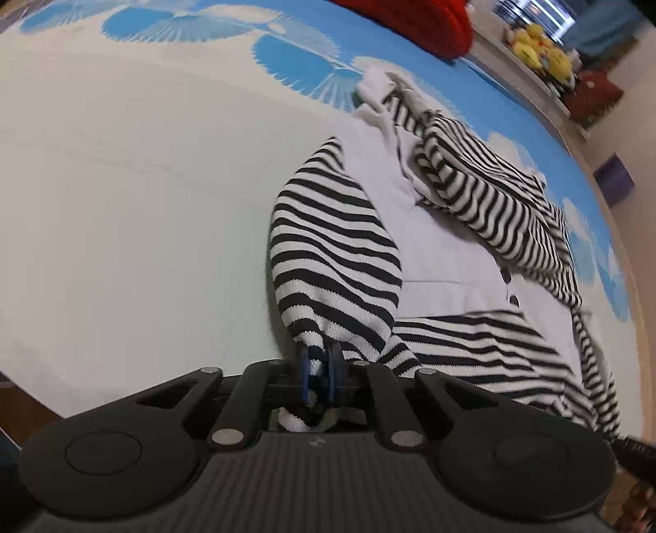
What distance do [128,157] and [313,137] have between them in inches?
7.27

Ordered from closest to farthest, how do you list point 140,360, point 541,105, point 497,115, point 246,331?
point 140,360 → point 246,331 → point 497,115 → point 541,105

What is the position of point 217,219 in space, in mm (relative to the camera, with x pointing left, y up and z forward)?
(77, 41, 218)

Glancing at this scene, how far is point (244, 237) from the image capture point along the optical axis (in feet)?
0.723

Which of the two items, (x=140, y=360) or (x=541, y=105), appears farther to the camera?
(x=541, y=105)

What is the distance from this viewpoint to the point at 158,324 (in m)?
0.172

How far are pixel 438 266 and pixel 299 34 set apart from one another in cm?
46.6

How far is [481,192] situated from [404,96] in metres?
0.186

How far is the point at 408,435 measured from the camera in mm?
60

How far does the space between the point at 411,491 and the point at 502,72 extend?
1565 mm

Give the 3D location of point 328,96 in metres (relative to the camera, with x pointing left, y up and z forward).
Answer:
(-0.011, 0.228, 0.346)

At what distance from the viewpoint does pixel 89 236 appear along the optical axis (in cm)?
17.2

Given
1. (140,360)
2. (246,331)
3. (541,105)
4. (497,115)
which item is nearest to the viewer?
(140,360)

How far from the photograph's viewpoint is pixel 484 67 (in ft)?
2.845

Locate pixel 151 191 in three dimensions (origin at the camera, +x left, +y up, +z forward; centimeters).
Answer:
(13.0, 6.4, 20.5)

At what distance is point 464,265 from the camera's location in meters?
0.279

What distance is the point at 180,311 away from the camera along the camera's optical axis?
180 millimetres

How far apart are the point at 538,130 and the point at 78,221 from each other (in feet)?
4.089

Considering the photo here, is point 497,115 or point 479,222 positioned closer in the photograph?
point 479,222

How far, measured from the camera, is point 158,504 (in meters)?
0.037

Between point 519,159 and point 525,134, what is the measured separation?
26.6 centimetres

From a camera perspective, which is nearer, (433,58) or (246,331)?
(246,331)

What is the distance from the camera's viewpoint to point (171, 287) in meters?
0.184
